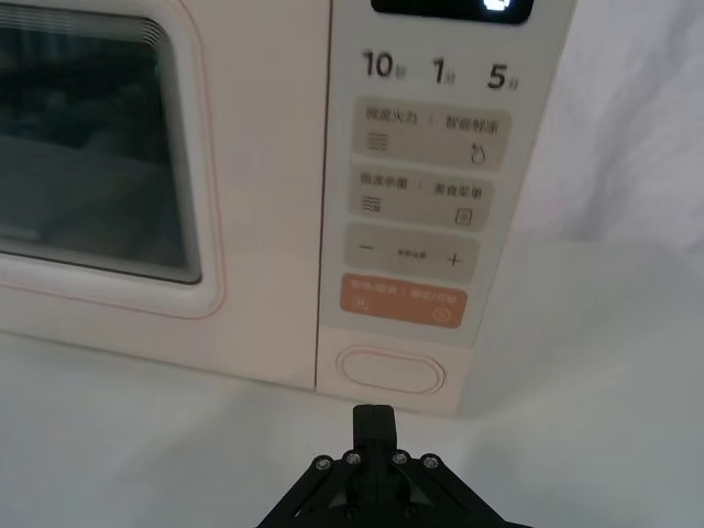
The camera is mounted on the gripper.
Query: I need to know which of the spot at pixel [541, 118] and the button at [393, 371] is farther from the camera.
Result: The button at [393, 371] is further.
Query: please estimate depth for the spot at pixel [437, 188]
Report lengths in millimetres. Roughly is fine.
Result: About 174 millimeters from the camera.
Query: Which of these two is further from the camera: the spot at pixel [369, 431], the spot at pixel [569, 274]?
Result: The spot at pixel [569, 274] is the more distant one.
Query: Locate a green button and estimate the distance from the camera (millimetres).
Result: I can't answer that: there isn't a green button in the photo.
